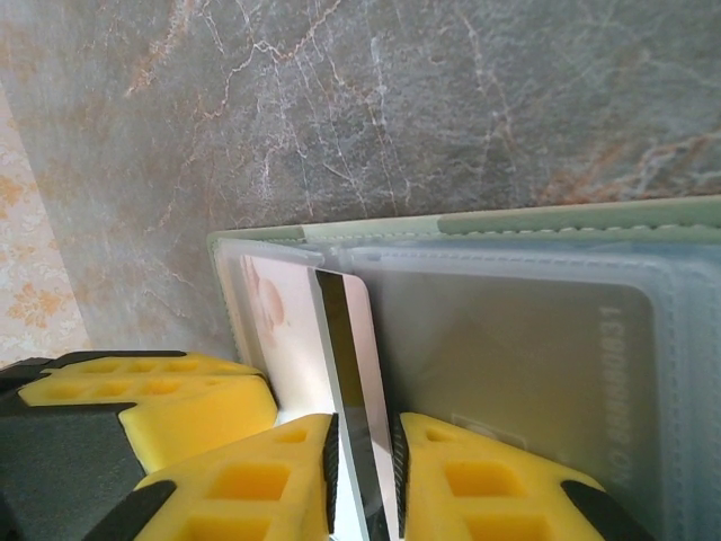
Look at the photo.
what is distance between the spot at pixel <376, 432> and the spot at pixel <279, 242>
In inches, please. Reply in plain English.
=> Straight-line distance, the spot at pixel <376, 432> to the spot at pixel <279, 242>: 2 inches.
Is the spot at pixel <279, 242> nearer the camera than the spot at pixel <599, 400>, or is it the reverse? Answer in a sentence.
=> When the spot at pixel <279, 242> and the spot at pixel <599, 400> are compared by distance to the camera, the closer is the spot at pixel <599, 400>.
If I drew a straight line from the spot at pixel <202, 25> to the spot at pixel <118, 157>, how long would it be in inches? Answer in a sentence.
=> The spot at pixel <202, 25> and the spot at pixel <118, 157> are 5 inches apart.
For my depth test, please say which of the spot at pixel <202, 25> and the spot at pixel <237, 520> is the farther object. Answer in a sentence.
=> Comparing the spot at pixel <202, 25> with the spot at pixel <237, 520>, the object at greater depth is the spot at pixel <202, 25>.
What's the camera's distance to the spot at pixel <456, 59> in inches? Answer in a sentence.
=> The photo places the spot at pixel <456, 59> at a depth of 3 inches.
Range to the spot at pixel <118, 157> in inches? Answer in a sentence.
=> Seen from the camera, the spot at pixel <118, 157> lies at a depth of 8 inches.
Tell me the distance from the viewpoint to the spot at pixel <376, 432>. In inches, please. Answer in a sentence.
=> Looking through the camera, the spot at pixel <376, 432> is about 4 inches away.
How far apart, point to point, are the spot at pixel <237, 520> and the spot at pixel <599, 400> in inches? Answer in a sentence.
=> The 3D distance between the spot at pixel <237, 520> and the spot at pixel <599, 400> comes to 2 inches.
